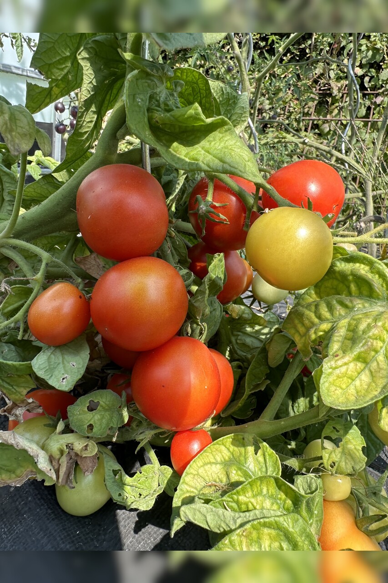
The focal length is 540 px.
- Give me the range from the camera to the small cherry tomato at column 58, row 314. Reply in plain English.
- Roughly 0.355m from the viewpoint.
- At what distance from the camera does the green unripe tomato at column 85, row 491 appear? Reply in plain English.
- The camera is 0.387m from the green unripe tomato at column 85, row 491.
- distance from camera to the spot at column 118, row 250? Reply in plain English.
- That's 0.349m.
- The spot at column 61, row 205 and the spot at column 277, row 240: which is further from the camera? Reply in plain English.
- Probably the spot at column 61, row 205.
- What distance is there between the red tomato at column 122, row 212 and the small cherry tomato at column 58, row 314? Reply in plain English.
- approx 0.081m
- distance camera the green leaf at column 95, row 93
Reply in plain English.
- 0.359m from the camera.
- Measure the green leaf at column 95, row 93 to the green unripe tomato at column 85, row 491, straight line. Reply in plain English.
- That's roughly 0.276m.
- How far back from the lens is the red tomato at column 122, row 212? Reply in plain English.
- Around 0.334m.
